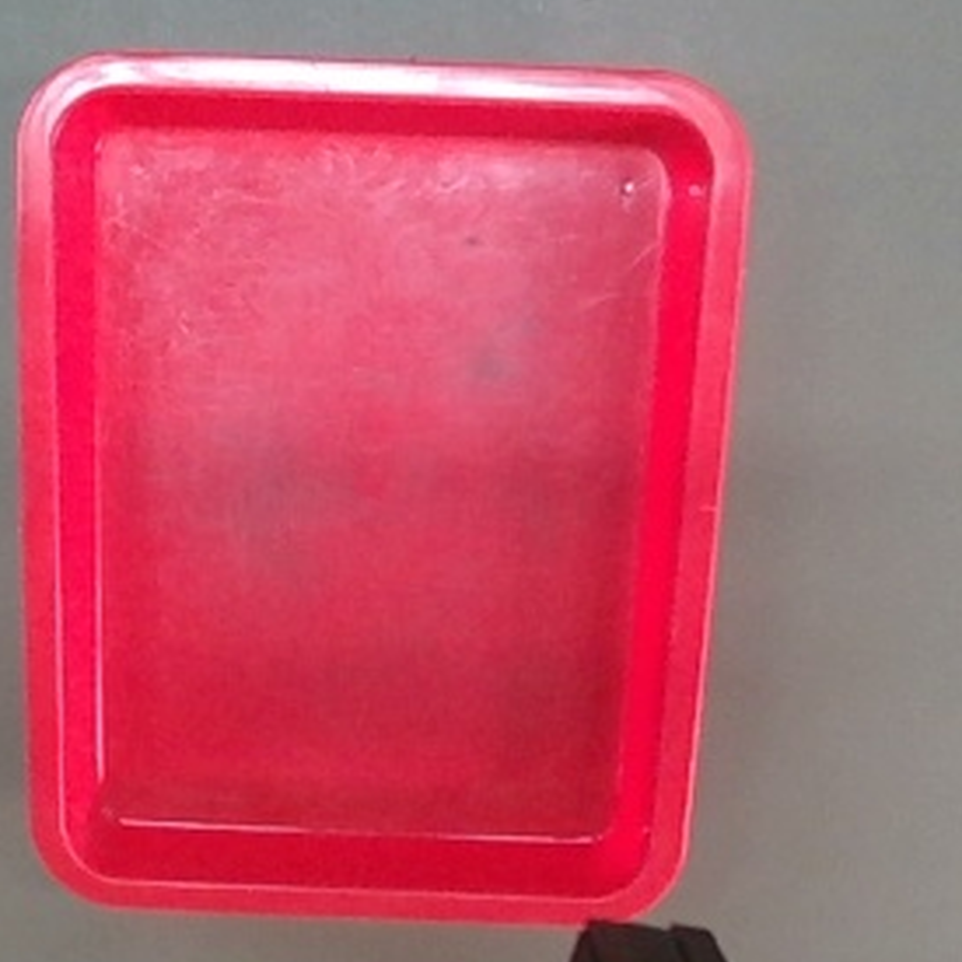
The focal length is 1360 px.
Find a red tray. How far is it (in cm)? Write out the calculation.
Pixel: (379, 330)
Endpoints: (356, 909), (386, 63)
Span in the image = √((386 - 356)² + (909 - 63)²) = 847 px
True span ≈ 33.2 cm
Distance = focal length · true span / span in the image = 1360 · 33.2 / 847 = 53.3 cm
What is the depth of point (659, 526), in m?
0.534
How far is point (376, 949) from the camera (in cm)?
59.1
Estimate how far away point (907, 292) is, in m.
0.524
